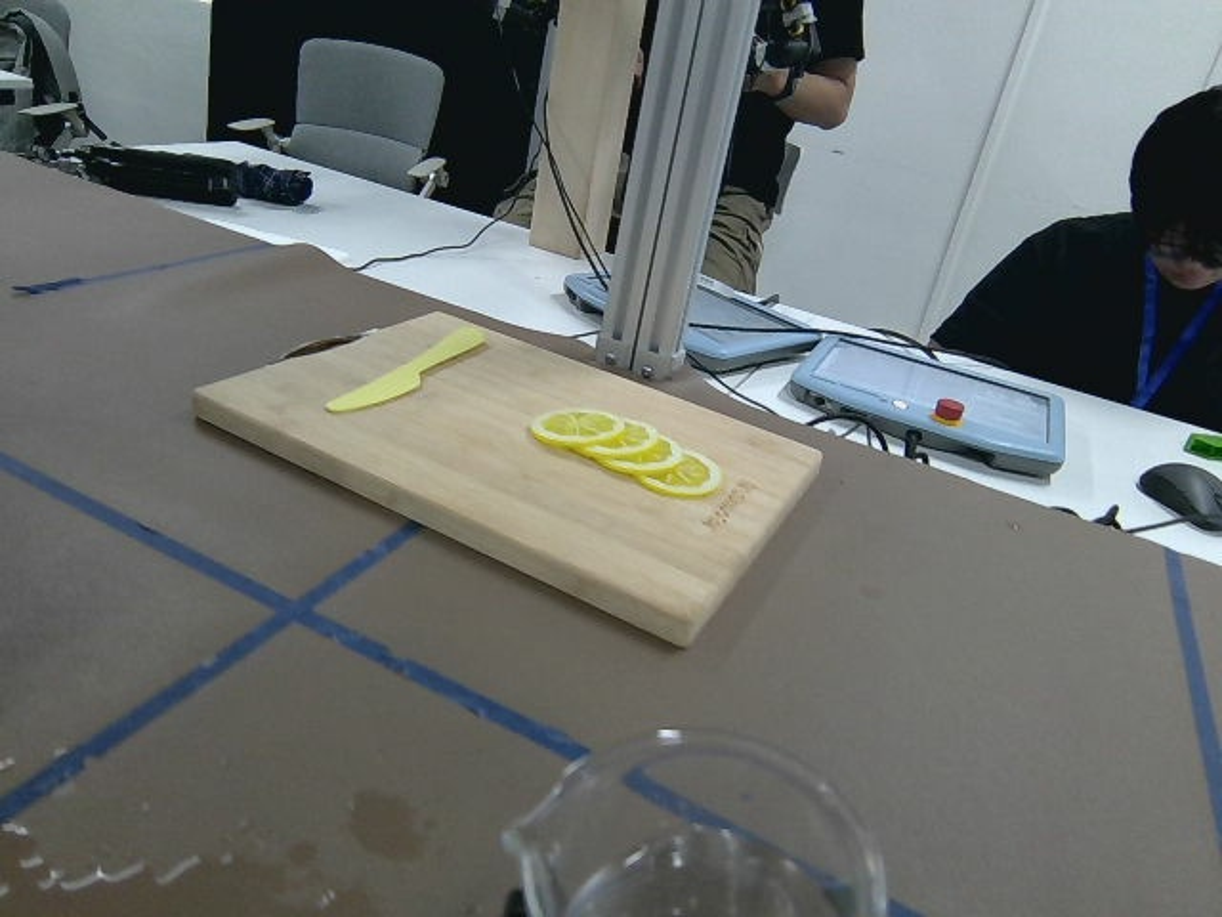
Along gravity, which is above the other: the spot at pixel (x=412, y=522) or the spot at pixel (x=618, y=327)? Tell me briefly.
It's the spot at pixel (x=618, y=327).
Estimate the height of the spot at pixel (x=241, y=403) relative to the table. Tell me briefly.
It's 1.8 centimetres up.
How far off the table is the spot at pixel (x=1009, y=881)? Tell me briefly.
It's 0.0 centimetres up.
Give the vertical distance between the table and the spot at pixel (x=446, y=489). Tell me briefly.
It's 1.8 centimetres up.
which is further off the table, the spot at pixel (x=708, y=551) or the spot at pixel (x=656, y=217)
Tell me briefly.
It's the spot at pixel (x=656, y=217).
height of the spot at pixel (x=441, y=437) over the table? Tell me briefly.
Its height is 1.7 centimetres.
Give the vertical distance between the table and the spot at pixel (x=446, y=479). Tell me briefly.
It's 1.8 centimetres up.
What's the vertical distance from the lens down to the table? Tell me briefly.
The camera is at 26.7 centimetres.
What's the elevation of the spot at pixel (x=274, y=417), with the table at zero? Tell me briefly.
It's 1.8 centimetres up.
